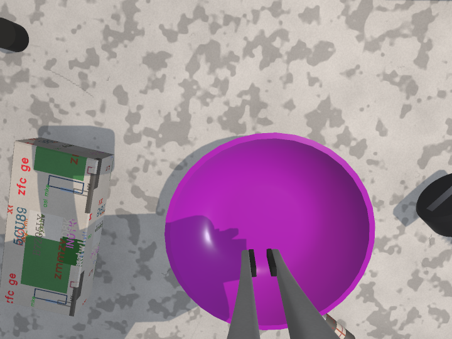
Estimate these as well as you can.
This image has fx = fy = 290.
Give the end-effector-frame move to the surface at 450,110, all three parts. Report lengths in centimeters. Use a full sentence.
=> 11.5 centimetres to the right, 6.7 centimetres up and 5.0 centimetres forward to get there.
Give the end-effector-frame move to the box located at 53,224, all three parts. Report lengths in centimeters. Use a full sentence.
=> 11.4 centimetres to the left, 0.4 centimetres up and 2.3 centimetres forward to get there.
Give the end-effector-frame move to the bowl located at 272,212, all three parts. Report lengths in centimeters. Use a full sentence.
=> 1.1 centimetres to the right, 0.4 centimetres up and 4.5 centimetres forward to get there.
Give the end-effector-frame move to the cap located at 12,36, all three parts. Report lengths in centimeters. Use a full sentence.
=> 13.2 centimetres to the left, 10.6 centimetres up and 3.6 centimetres forward to get there.
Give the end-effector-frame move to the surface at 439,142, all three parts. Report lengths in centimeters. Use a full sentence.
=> 11.1 centimetres to the right, 4.8 centimetres up and 5.0 centimetres forward to get there.
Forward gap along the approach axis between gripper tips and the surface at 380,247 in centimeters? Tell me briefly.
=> Estimated 5.0 centimetres.
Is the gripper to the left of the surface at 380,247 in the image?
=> Yes.
